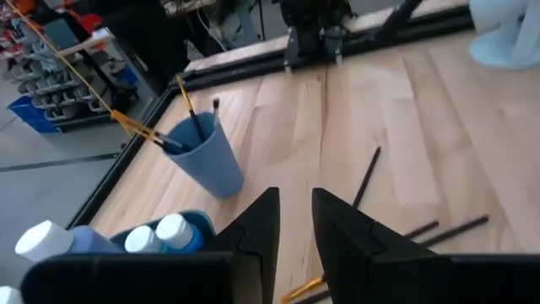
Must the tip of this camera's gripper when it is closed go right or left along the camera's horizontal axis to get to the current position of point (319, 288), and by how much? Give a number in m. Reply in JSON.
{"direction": "right", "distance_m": 0.036}

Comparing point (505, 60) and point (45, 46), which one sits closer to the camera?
point (505, 60)

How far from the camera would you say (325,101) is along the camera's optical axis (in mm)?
476

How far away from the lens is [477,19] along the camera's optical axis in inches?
14.37

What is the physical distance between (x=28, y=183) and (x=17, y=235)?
73.3cm

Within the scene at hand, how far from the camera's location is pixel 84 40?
221.9 centimetres

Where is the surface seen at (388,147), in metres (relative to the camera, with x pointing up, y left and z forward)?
(0.009, -0.155, 0.362)

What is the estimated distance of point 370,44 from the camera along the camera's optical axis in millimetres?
531

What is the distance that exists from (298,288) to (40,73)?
3287mm

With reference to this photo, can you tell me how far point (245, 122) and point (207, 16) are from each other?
193.2 cm

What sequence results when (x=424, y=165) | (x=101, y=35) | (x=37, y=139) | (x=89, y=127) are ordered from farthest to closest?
(x=37, y=139)
(x=89, y=127)
(x=101, y=35)
(x=424, y=165)

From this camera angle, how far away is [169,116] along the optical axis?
0.64 metres

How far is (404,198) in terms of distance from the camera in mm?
305

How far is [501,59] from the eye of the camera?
1.290 ft

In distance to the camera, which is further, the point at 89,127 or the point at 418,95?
the point at 89,127

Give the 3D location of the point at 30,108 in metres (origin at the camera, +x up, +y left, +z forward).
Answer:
(0.509, 2.682, 3.000)

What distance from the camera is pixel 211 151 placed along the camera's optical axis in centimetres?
34.0

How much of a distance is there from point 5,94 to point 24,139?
2.346ft

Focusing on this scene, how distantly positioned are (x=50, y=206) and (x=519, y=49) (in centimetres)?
282.4

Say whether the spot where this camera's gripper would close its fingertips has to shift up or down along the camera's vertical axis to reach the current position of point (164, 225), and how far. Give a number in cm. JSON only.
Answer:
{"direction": "down", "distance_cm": 4.6}

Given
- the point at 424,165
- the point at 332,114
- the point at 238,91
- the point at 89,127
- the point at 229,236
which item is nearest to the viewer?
the point at 229,236

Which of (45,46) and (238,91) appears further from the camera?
(45,46)

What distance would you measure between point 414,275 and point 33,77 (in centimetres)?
351.9

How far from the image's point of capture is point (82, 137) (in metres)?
2.88

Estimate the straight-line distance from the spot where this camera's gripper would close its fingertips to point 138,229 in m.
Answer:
0.21

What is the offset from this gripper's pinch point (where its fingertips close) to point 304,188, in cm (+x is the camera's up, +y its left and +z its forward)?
(-2.6, -3.2, 25.2)

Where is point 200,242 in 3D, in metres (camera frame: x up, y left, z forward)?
(-0.085, 0.069, 0.261)
